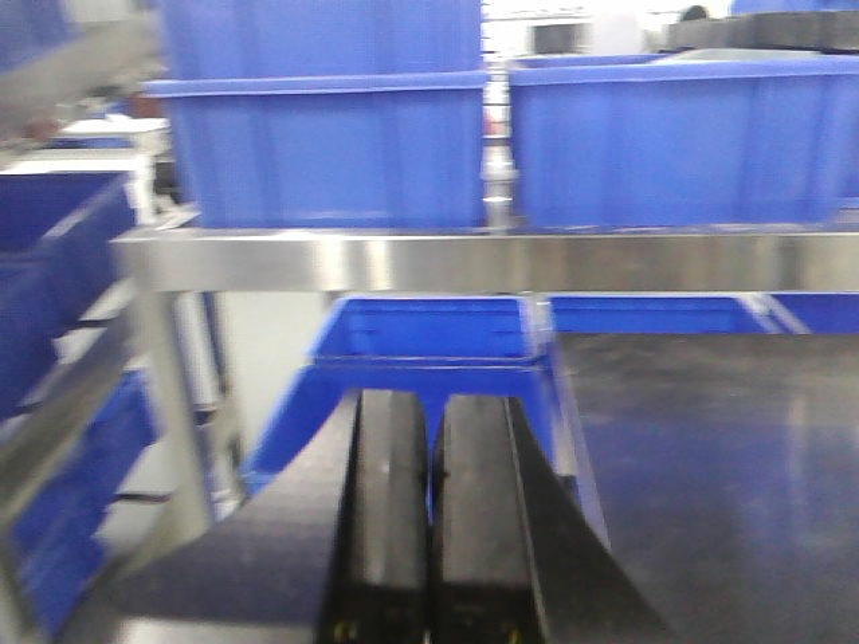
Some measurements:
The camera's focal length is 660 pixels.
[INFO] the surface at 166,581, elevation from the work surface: 243 millimeters.
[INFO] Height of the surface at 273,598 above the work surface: 242 millimeters.
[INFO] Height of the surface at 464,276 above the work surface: 64 millimeters.
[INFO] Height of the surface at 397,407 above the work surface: 234 millimeters.
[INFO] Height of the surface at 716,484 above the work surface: 0 millimeters.
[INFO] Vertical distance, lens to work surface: 290 millimeters.
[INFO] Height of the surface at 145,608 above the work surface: 244 millimeters.
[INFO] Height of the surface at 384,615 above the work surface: 228 millimeters.
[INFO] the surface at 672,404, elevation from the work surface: 0 millimeters.
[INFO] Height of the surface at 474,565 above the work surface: 234 millimeters.
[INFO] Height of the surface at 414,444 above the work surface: 232 millimeters.
